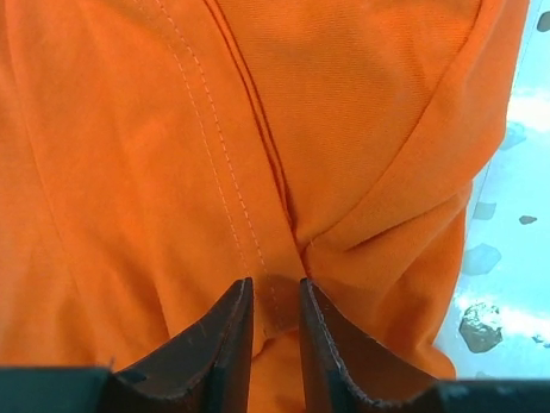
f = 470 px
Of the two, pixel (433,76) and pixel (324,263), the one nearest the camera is pixel (433,76).
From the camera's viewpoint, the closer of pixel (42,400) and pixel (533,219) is pixel (42,400).
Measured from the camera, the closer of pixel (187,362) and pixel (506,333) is pixel (187,362).
